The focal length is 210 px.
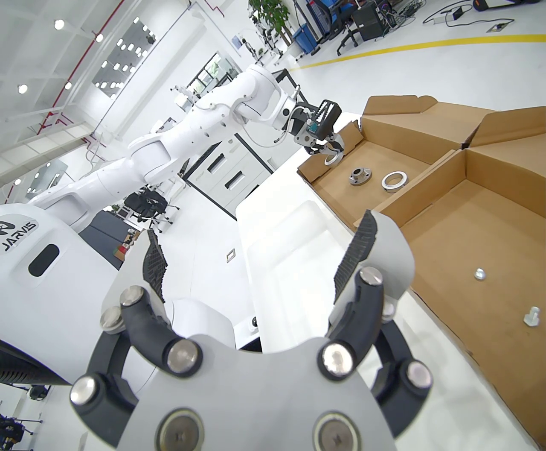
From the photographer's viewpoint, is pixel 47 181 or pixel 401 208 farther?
pixel 47 181

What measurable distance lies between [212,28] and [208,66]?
798mm

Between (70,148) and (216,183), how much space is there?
593.8cm

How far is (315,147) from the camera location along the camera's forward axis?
0.487 m

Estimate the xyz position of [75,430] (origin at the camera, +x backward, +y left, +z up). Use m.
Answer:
(-1.840, 1.864, -2.140)

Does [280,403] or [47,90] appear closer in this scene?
[280,403]

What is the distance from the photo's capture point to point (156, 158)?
453 mm

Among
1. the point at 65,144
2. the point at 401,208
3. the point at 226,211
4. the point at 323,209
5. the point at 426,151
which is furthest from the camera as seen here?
the point at 65,144

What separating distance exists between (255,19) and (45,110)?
503.1 centimetres

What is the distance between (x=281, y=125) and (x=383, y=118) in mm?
278

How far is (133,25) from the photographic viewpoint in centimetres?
428.2

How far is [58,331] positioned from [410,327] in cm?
53.3

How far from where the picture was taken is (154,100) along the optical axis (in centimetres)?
505.4

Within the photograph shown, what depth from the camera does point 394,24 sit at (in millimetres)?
2507

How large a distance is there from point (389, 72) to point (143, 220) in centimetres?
461.9

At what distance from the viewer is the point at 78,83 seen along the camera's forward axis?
14.681 feet

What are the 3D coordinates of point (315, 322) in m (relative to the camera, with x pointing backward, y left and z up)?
(-0.380, -0.101, -0.194)

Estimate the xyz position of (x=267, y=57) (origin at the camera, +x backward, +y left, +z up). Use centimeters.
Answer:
(-478.3, -16.1, 387.1)

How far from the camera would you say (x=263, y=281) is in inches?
21.35

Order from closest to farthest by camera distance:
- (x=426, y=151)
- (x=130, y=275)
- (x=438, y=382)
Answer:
(x=130, y=275)
(x=438, y=382)
(x=426, y=151)

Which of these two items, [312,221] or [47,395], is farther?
[47,395]

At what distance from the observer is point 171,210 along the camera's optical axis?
4.646m

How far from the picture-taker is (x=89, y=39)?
13.202ft
